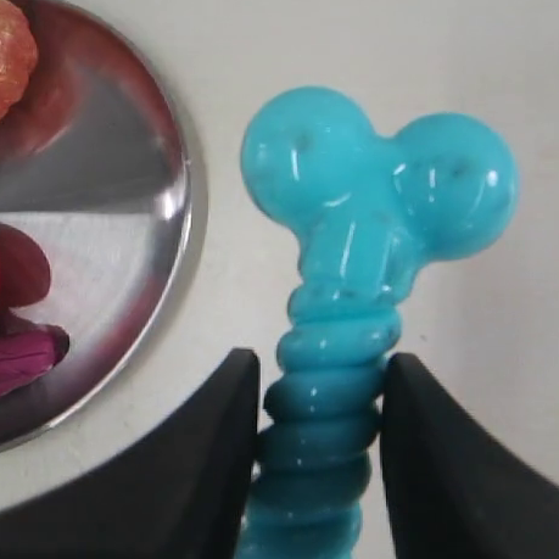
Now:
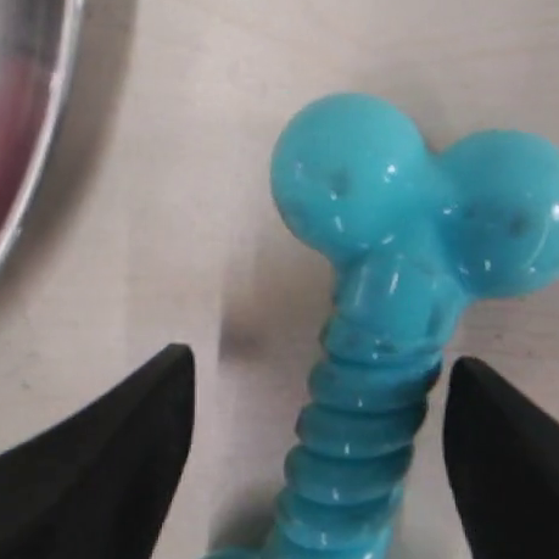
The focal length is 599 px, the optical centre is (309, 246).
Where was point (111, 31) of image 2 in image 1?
[185, 263]
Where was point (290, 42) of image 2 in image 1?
[258, 269]
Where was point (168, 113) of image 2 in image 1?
[206, 297]
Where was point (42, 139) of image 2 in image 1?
[153, 306]
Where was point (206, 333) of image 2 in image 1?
hidden
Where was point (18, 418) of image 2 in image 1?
[119, 441]
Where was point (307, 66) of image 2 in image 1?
[265, 278]
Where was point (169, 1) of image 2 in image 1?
[210, 253]
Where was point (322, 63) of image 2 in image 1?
[270, 278]
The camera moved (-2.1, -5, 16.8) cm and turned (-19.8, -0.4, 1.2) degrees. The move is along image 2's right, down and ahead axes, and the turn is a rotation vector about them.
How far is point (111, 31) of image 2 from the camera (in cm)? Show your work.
Match in image 1: (185, 263)
Lens distortion: small
Without the rotation = (185, 263) rotated by (19.8, 0.4, -1.2) degrees = (181, 52)
Disparity in x = 181 - 111 = 70 px
Pixels from centre = 181 - 309 = -128 px
Depth = (focal length * move right - pixels from centre * move ahead) / disparity = (599 * (-2.1) - (-128) * 16.8) / 70 = (-1257.9 - (-2150.4)) / 70 = 892.5 / 70 = 12.8 cm
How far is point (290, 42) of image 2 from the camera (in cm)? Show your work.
Match in image 1: (258, 269)
Lens distortion: small
Without the rotation = (258, 269) rotated by (19.8, 0.4, -1.2) degrees = (258, 57)
Disparity in x = 258 - 290 = -32 px
Pixels from centre = 258 - 309 = -51 px
Depth = (focal length * move right - pixels from centre * move ahead) / disparity = (599 * (-2.1) - (-51) * 16.8) / (-32) = (-1257.9 - (-856.8)) / (-32) = -401.1 / (-32) = 12.5 cm
